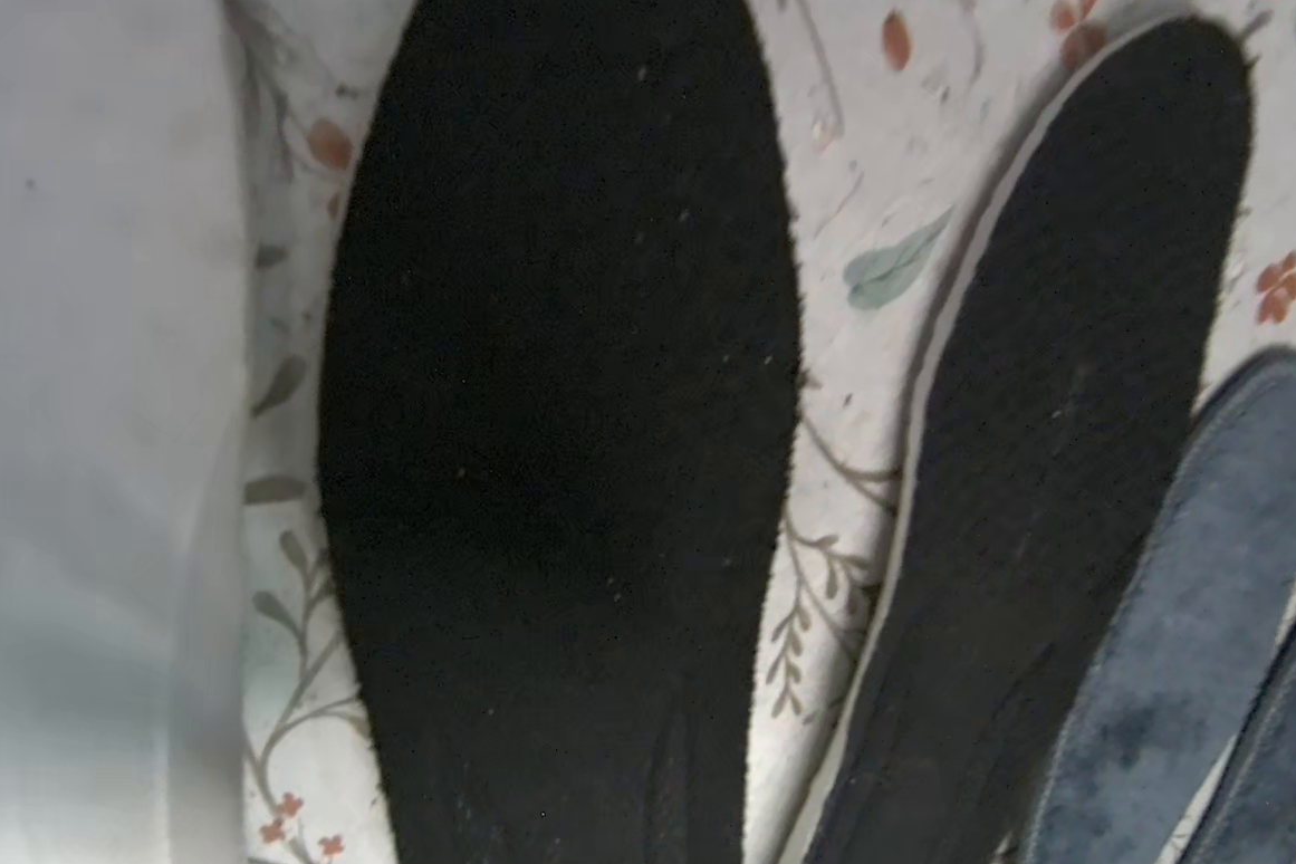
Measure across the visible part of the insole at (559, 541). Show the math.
True span: about 7.7 cm
Opposite edges: (328, 526), (770, 555)
Span in the image = sqrt((770 - 328)^2 + (555 - 526)^2) = 443 px
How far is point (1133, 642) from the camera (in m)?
0.189
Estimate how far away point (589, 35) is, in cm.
10.3
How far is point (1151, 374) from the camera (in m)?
0.165
